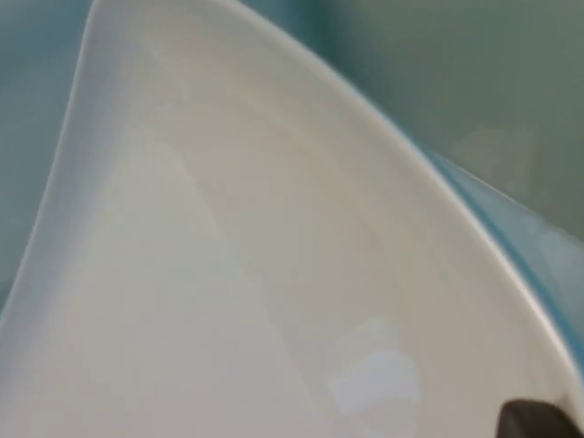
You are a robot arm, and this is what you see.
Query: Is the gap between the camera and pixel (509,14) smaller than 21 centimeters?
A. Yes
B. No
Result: B
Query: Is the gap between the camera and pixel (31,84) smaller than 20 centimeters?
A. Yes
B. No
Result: B
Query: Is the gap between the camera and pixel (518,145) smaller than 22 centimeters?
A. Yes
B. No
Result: B
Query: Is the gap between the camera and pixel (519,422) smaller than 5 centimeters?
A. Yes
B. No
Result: B
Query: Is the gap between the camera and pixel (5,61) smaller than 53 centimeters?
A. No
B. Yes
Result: B
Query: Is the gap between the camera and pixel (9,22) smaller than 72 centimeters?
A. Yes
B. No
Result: A
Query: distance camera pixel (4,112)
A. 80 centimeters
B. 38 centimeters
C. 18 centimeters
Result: B
